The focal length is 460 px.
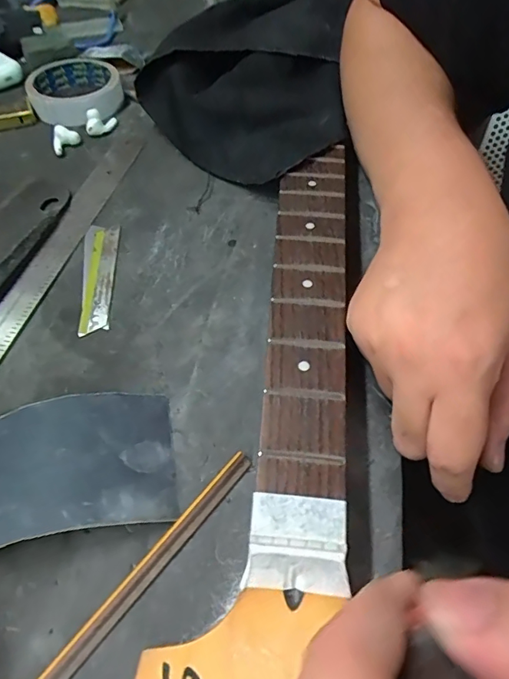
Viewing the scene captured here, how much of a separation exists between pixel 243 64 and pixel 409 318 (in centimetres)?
30.7

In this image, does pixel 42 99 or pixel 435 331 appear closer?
pixel 435 331

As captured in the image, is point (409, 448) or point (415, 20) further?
point (415, 20)

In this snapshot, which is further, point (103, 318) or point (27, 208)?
point (27, 208)

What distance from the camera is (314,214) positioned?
0.323 metres

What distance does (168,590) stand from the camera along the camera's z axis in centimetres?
20.8

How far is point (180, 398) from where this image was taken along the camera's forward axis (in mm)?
267

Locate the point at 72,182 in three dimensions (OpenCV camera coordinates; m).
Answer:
(-0.152, -0.131, 0.389)

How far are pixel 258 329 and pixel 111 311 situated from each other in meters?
0.097

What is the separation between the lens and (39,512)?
0.208 meters

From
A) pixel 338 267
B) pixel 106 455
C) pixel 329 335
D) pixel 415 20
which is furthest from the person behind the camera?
pixel 415 20

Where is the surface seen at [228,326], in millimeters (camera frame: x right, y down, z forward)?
(-16, -8, 299)

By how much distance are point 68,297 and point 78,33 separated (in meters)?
0.436

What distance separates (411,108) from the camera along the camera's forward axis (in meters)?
0.306

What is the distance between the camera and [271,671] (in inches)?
7.04

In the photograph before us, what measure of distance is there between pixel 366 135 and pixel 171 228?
0.519 feet

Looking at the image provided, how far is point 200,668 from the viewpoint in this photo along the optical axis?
0.587ft

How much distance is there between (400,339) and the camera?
227 millimetres

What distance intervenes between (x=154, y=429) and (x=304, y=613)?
0.115 m

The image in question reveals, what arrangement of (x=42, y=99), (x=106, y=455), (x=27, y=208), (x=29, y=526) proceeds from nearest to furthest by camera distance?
(x=29, y=526) → (x=106, y=455) → (x=27, y=208) → (x=42, y=99)

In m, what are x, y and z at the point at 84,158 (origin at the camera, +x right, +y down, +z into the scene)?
(-0.151, -0.160, 0.413)

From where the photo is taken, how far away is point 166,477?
9.35 inches

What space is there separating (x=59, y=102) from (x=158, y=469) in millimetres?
372
